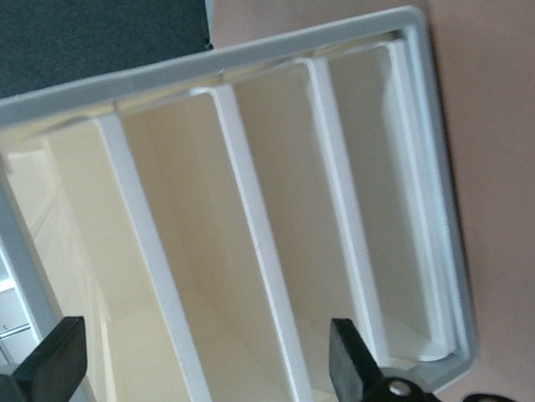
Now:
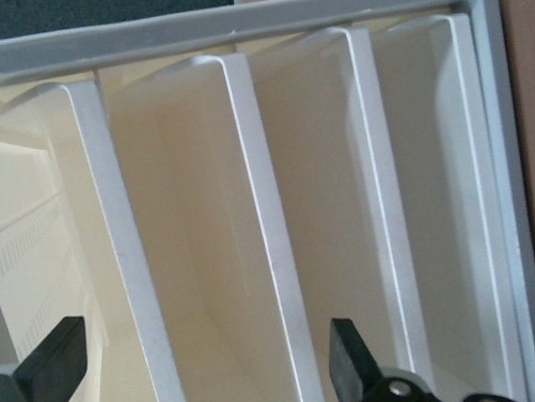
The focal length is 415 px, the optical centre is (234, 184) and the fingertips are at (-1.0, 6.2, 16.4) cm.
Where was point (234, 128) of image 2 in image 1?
[222, 141]
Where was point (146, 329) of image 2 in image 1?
[165, 299]
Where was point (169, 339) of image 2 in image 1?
[182, 305]
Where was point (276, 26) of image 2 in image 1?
[254, 62]
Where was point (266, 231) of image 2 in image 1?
[252, 221]
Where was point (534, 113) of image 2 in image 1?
[456, 118]
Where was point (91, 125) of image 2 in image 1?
[117, 149]
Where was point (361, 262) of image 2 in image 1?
[326, 238]
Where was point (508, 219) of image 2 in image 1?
[438, 199]
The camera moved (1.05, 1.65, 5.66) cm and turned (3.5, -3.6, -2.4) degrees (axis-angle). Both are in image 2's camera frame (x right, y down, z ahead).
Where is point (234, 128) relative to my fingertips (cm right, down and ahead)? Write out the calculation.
Same point in image 1: (222, 141)
Lens distortion: small
Corrected for the turn = (222, 141) rotated by (-3.5, 3.6, 2.4) degrees = (249, 167)
Disparity in y = 167 - 128 = 39 px
Pixels from centre = 167 - 184 = -17 px
Depth = (focal length × move down - pixels from centre × move ahead) / disparity = (415 × 1.65 - (-17) × 5.66) / 39 = (684.75 - (-96.22)) / 39 = 780.97 / 39 = 20.0 cm
Right of the camera = (x - centre x) × depth / focal length = (234 - 234) × 20.0 / 415 = 0.0 cm
Down from the camera = (y - centre y) × depth / focal length = (128 - 184) × 20.0 / 415 = -2.7 cm
Offset = (right, down, depth) - fingertips = (0.0, -2.7, 20.0) - (-1.0, 6.2, 16.4) = (1.0, -8.9, 3.6) cm
Between the fingers? no
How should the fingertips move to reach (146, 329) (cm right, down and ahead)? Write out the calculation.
Same point in image 1: (165, 299)
Lens distortion: small
Corrected for the turn = (165, 299) rotated by (-3.5, 3.6, 2.4) degrees = (185, 323)
Disparity in x = 185 - 146 = 39 px
Pixels from centre = 185 - 234 = -49 px
Depth = (focal length × move right - pixels from centre × move ahead) / disparity = (415 × 1.05 - (-49) × 5.66) / 39 = (435.75 - (-277.34)) / 39 = 713.09 / 39 = 18.3 cm
Right of the camera = (x - centre x) × depth / focal length = (146 - 234) × 18.3 / 415 = -3.9 cm
Down from the camera = (y - centre y) × depth / focal length = (329 - 184) × 18.3 / 415 = 6.4 cm
Offset = (right, down, depth) - fingertips = (-3.9, 6.4, 18.3) - (-1.0, 6.2, 16.4) = (-2.9, 0.2, 1.9) cm
Between the fingers? no
